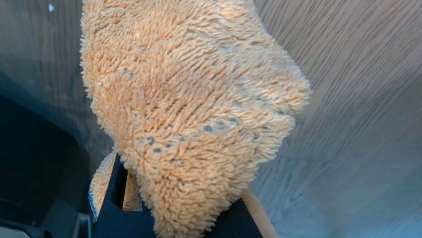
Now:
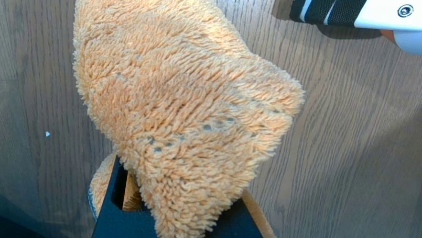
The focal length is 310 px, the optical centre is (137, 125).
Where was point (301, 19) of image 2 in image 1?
out of view
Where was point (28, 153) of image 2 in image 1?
[29, 29]
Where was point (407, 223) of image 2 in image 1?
out of view
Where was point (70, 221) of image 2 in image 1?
[75, 105]
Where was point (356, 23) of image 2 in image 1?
out of view
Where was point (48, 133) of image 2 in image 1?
[51, 7]
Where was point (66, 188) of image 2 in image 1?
[72, 72]
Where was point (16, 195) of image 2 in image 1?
[18, 74]
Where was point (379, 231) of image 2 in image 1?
[395, 154]
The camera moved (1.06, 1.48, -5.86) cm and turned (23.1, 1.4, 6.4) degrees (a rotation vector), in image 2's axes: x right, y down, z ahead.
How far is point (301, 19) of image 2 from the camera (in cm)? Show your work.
Same point in image 1: out of view, so can't triangulate
Depth ≈ 32.5 cm
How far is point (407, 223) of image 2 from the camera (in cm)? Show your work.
Same point in image 1: out of view, so can't triangulate
Depth ≈ 50.0 cm
